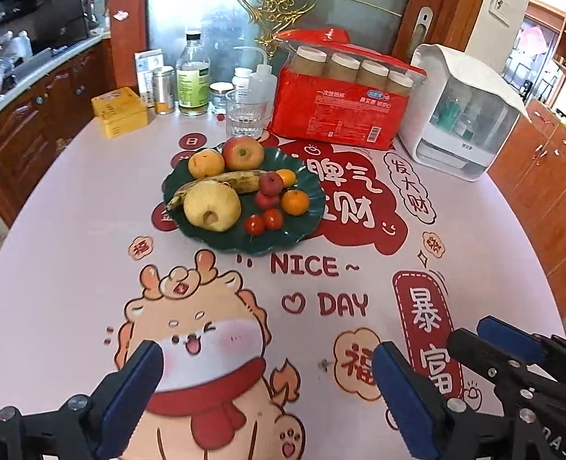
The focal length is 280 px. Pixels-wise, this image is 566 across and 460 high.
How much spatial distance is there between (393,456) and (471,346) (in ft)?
0.705

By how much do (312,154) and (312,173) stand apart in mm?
107

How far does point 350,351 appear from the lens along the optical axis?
305 mm

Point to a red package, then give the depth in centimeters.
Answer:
[335, 112], 52.5 centimeters

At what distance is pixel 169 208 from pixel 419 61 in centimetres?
63.5

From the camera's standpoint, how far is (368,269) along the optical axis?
388 mm

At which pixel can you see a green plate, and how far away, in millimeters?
(303, 232), 381 millimeters

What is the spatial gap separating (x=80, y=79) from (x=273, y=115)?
64.88 inches

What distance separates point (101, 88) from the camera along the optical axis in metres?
1.575

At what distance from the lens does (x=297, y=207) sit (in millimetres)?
402

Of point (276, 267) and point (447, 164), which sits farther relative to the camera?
point (447, 164)

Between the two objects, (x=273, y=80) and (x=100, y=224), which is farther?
(x=273, y=80)

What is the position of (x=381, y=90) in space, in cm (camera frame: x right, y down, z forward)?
(19.6, -28.1, 49.3)

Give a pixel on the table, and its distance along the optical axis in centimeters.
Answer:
(58,278), 29.1 centimeters

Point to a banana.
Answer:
(238, 182)

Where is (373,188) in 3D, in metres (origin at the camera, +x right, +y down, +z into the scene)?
(0.172, -0.080, 0.516)

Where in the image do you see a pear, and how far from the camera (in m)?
(213, 208), 0.336 m

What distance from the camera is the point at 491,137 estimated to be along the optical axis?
0.534 m

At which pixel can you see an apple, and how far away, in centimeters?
(243,152), 43.0 centimeters

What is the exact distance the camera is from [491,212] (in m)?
0.581

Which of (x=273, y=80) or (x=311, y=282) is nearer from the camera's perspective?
(x=311, y=282)

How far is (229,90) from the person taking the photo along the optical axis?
0.578 metres

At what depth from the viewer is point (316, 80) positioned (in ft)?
1.527
